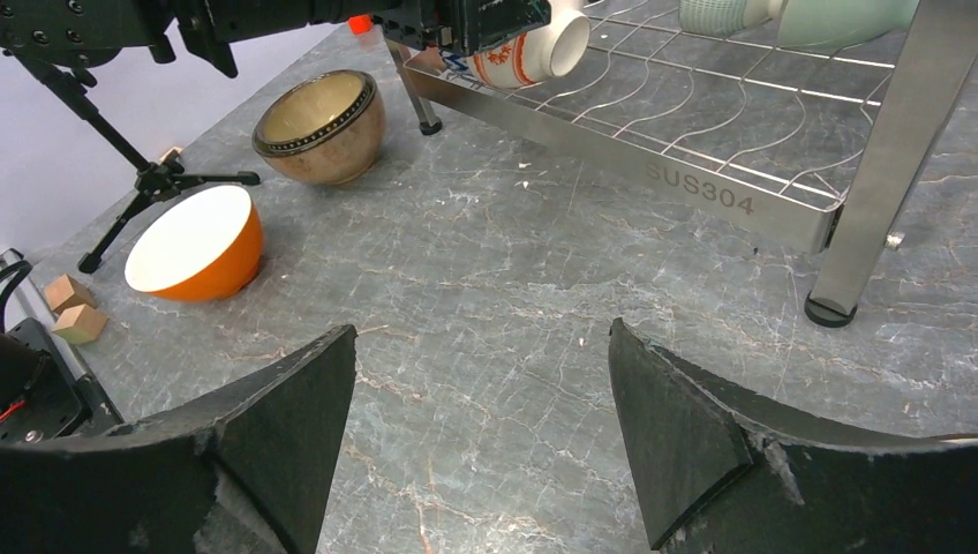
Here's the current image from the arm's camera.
(1) What would you say the width of the brown bowl @ (317,137) is? Measure in cm.
Solution: About 11.5 centimeters across.
